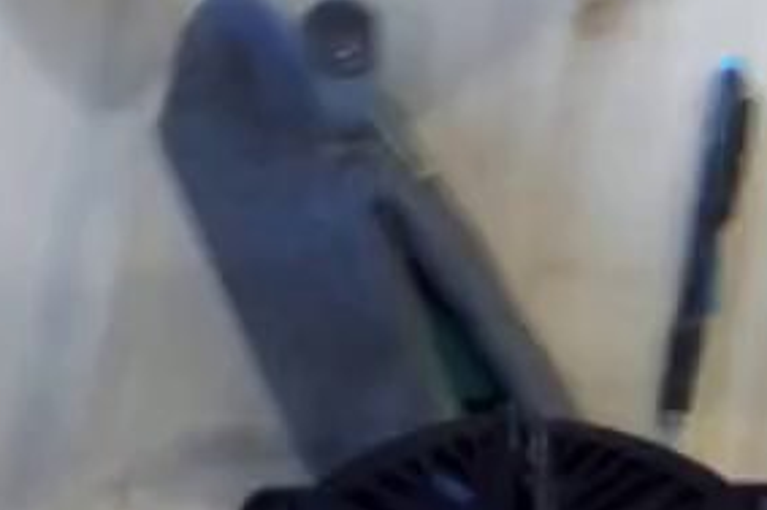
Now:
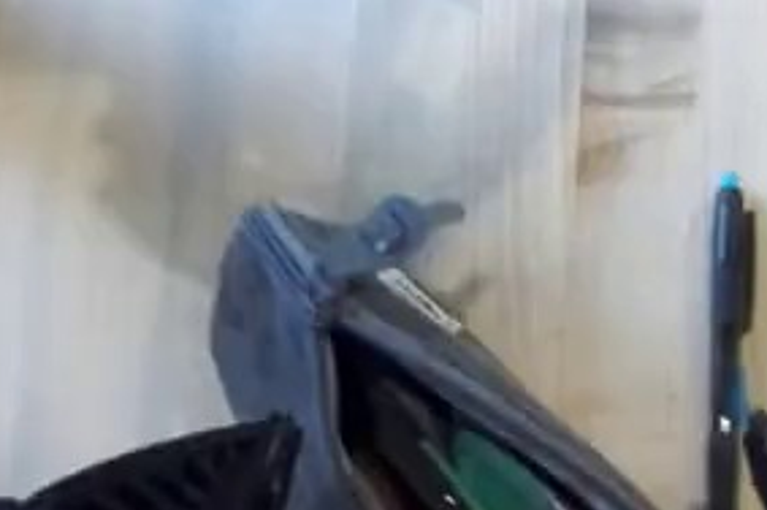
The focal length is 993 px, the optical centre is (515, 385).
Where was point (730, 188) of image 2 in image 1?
[731, 71]
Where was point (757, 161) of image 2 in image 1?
[759, 44]
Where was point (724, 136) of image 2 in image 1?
[731, 15]
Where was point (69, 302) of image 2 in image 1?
out of view
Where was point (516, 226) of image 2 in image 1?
[505, 68]
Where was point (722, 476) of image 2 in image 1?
[679, 364]
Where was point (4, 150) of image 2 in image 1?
out of view
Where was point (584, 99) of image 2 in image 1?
out of view
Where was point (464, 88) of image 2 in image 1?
out of view
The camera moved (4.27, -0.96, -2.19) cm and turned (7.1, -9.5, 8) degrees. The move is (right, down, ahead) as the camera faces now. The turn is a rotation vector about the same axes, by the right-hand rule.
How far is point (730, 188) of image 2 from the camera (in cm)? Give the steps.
Same point in image 1: (731, 71)
Lens distortion: small
Corrected for the turn = (731, 71) rotated by (-7.1, 9.5, -8) degrees = (862, 152)
Disparity in x = 862 − 730 = 132 px
Pixels from centre = 862 − 515 = 347 px
Depth = (focal length × move right − pixels from centre × move ahead) / disparity = (993 × 4.27 − 347 × (-2.19)) / 132 = (4240.11 − (-759.93)) / 132 = 5000.04 / 132 = 37.9 cm
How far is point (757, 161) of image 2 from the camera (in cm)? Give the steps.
Same point in image 1: (759, 44)
Lens distortion: small
Corrected for the turn = (759, 44) rotated by (-7.1, 9.5, -8) degrees = (886, 120)
Disparity in x = 886 − 757 = 129 px
Pixels from centre = 886 − 515 = 371 px
Depth = (focal length × move right − pixels from centre × move ahead) / disparity = (993 × 4.27 − 371 × (-2.19)) / 129 = (4240.11 − (-812.49)) / 129 = 5052.6 / 129 = 39.2 cm
